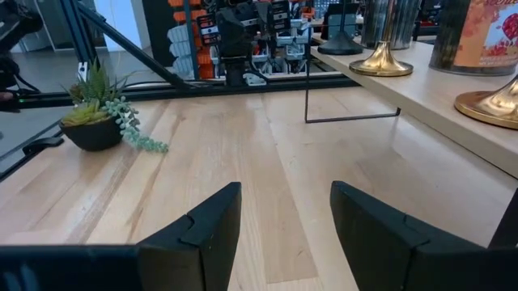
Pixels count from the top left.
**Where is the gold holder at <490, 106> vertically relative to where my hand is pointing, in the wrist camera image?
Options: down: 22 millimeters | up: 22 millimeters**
up: 22 millimeters

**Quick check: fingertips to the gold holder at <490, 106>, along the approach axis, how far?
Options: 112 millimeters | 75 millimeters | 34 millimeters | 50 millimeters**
75 millimeters

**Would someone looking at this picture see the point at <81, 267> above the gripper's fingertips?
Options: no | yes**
no

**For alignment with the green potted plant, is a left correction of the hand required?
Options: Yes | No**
Yes

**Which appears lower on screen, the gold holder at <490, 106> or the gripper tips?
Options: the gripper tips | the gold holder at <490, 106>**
the gripper tips

